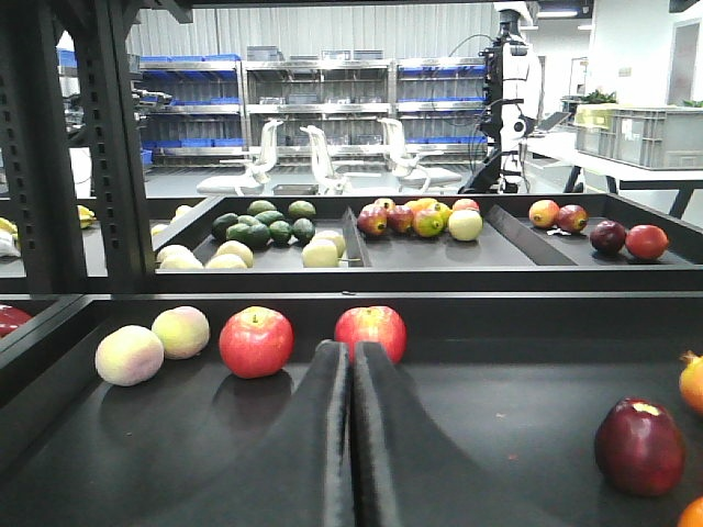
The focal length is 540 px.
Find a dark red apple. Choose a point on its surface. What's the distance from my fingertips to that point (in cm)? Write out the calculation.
Where the fingertips would meet: at (348, 383), depth ≈ 12.0 cm
Dark red apple: at (639, 445), depth ≈ 49.4 cm
Forward = object depth − fingertip depth = 49.4 − 12.0 = 37.4 cm
Right of the fingertips ≈ 26.3 cm
Down from the fingertips ≈ 14.8 cm
Straight-line distance = √(forward² + right² + down²) = √(37.4² + 26.3² + 14.8²) = 48.1 cm
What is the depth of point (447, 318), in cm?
85.1
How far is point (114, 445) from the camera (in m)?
0.608
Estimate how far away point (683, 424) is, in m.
0.626
